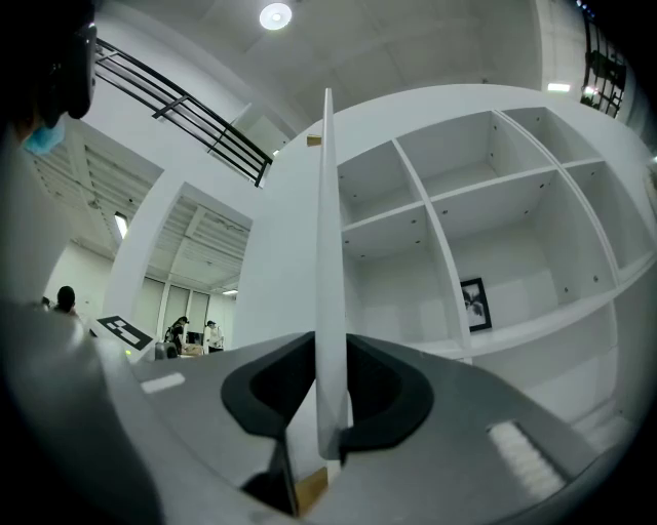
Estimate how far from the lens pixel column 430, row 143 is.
About 0.42 m from the camera.
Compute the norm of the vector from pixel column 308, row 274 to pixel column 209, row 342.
That's roughly 5.88 m.
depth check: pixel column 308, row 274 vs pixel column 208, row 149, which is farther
Pixel column 208, row 149 is the farther one.
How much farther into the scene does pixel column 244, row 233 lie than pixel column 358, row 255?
About 1.55 m further away.
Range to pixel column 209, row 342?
Its depth is about 4.07 m.
